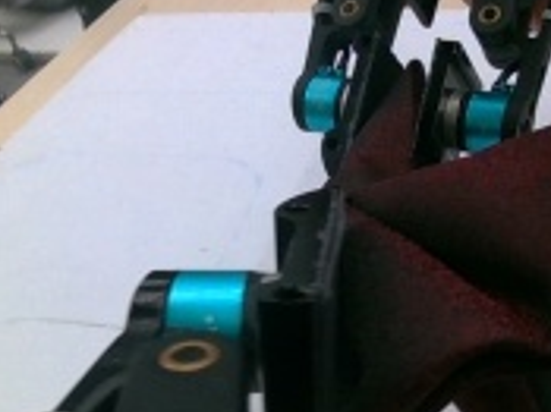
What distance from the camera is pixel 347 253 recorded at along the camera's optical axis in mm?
97

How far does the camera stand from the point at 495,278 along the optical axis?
0.086 metres

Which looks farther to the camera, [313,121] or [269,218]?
[269,218]

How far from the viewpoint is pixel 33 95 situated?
1.902 feet

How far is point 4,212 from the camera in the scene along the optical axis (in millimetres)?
429

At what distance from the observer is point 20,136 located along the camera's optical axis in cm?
49.4

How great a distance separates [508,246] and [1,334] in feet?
1.039

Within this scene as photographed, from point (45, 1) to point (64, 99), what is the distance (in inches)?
76.21

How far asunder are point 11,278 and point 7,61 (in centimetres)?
194.1

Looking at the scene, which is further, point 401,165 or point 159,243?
point 159,243

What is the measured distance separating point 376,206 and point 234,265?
0.250 meters

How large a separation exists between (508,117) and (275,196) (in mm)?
241

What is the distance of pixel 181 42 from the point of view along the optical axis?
0.556 metres

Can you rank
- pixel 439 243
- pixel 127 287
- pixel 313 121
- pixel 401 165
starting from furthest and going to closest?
1. pixel 127 287
2. pixel 313 121
3. pixel 401 165
4. pixel 439 243

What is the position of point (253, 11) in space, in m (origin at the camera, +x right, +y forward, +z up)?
(-0.018, 0.625, 0.176)

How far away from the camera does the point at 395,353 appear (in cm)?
8.5

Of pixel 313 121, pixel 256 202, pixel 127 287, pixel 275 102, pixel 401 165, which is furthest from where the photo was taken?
pixel 275 102

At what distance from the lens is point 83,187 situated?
0.432 meters

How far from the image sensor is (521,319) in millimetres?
82

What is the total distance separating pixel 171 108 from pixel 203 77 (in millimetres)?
41

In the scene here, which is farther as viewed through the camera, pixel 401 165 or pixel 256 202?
pixel 256 202

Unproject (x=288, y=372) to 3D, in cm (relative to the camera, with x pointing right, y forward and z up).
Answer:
(0.2, 7.8, -1.9)

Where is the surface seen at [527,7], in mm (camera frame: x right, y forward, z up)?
(58, 153, 46)
